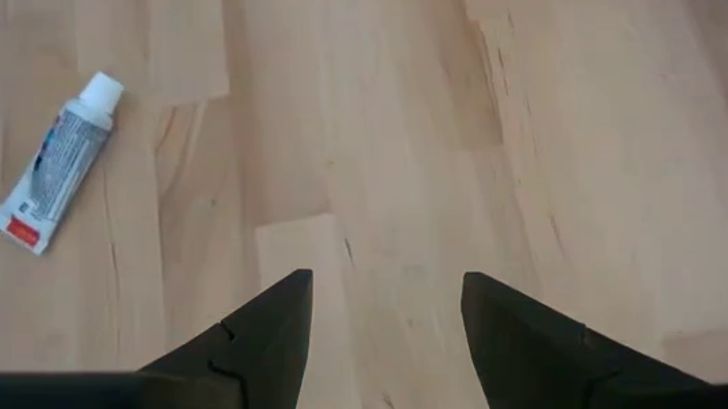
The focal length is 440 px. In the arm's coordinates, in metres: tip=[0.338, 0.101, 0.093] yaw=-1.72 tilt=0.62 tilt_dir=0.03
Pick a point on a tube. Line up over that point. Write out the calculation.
Tube: pixel (56, 162)
Spot straight below the gripper: (404, 304)
Gap right in the picture ≈ -0.181 m
Gap up in the picture ≈ 0.072 m
Picture right, in the arm's axes = (cos(yaw), sin(yaw)) = (cos(-1.72), sin(-1.72)) = (-0.149, -0.989)
Picture up, in the arm's axes = (-sin(yaw), cos(yaw)) = (0.989, -0.149)
Move = gap right × picture right + gap up × picture up = -0.181 × (-0.149, -0.989) + 0.072 × (0.989, -0.149) = (0.098, 0.168) m
Goal = tip + move = (0.338, 0.101) + (0.098, 0.168) = (0.436, 0.269) m
Distance to move = √(0.098² + 0.168²) = 0.194 m
Lined up before the move (within 0.02 m)? 0.194 ≥ 0.02, so no
